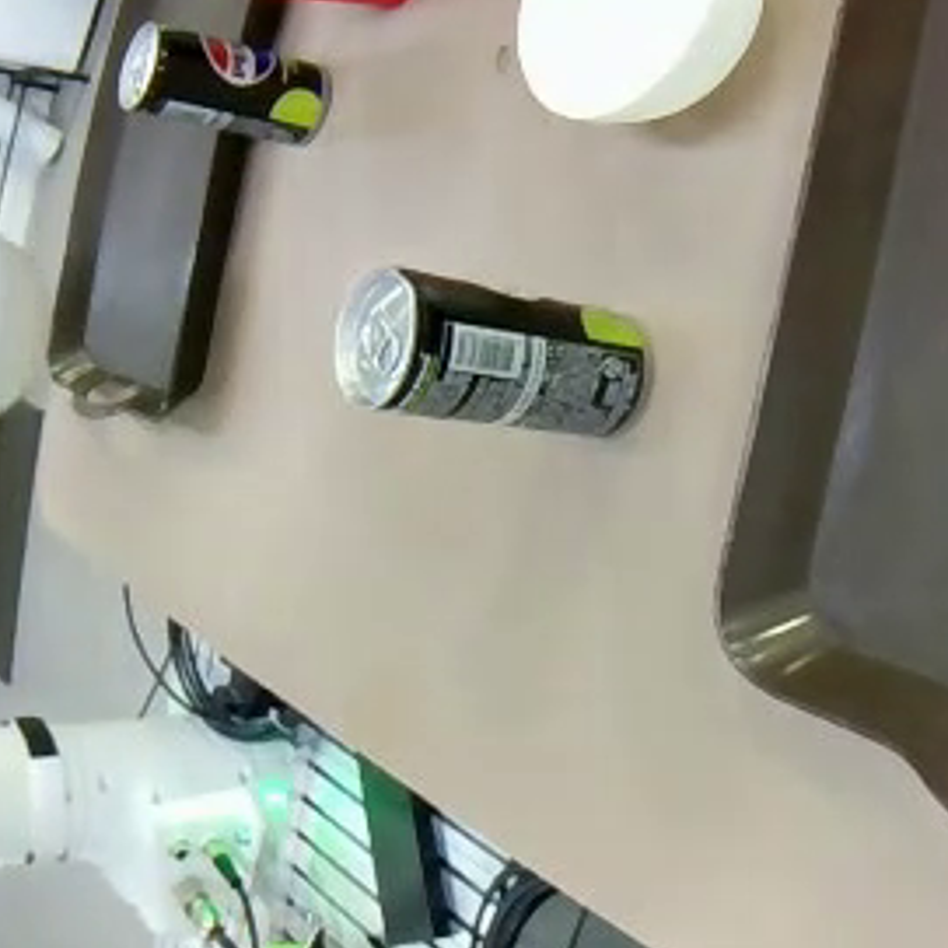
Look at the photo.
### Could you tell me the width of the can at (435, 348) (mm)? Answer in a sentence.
The span of the can at (435, 348) from edge to edge is 47 mm.

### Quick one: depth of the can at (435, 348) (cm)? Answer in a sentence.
The camera is separated from the can at (435, 348) by 42.5 cm.

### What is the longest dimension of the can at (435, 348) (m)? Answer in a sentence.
The estimated length of the can at (435, 348) is 0.121 m.

